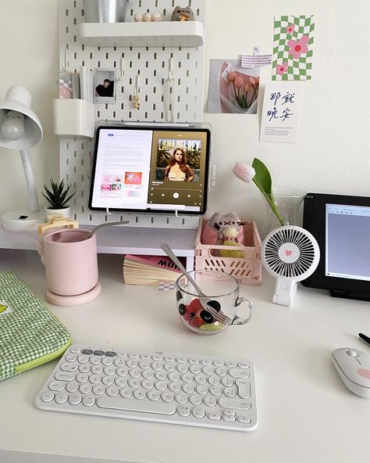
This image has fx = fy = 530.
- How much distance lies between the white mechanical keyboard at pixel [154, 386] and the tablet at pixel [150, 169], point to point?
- 0.510 metres
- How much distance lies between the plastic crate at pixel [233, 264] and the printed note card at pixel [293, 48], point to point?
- 0.461 metres
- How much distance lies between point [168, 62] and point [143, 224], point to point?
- 0.346 metres
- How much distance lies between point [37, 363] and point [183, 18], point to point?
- 0.700 metres
